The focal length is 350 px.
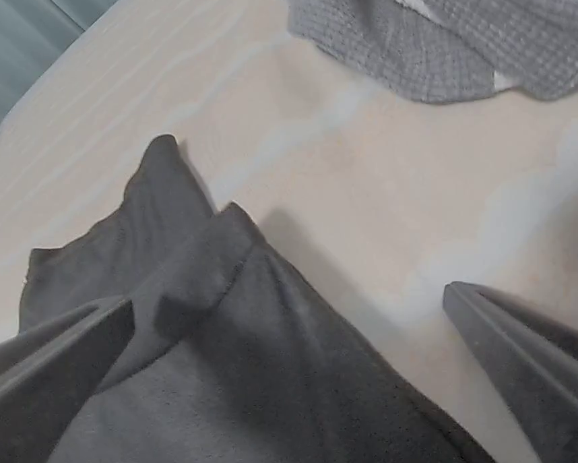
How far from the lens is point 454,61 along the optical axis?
9.1 centimetres

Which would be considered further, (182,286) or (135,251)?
(135,251)

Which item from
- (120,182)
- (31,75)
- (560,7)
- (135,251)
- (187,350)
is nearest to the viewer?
(560,7)

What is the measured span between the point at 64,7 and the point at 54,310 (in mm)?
1390

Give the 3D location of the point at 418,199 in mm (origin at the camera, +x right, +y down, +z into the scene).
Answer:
(37, -8, 96)

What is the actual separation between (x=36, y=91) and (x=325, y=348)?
3.377 feet

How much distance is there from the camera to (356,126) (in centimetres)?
11.8

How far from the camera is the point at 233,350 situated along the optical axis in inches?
3.81

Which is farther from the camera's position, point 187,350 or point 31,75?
point 31,75

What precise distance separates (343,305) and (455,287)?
3.1 centimetres

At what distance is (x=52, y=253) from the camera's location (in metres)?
0.187

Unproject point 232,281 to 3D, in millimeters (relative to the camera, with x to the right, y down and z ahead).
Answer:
(-16, 15, 106)

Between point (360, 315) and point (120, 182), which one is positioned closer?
point (360, 315)

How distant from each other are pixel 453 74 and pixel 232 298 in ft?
0.307

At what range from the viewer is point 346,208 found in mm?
108

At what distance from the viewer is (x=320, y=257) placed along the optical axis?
0.106 meters

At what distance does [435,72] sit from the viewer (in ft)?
0.315

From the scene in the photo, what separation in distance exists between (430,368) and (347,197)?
0.179ft

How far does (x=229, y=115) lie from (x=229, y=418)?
12.9cm

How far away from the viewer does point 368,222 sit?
10.2cm

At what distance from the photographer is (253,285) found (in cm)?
10.0

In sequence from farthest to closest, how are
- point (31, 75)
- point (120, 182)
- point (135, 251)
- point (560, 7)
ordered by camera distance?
point (31, 75) > point (120, 182) > point (135, 251) > point (560, 7)

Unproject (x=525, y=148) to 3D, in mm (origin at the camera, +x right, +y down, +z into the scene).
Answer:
(64, -19, 83)
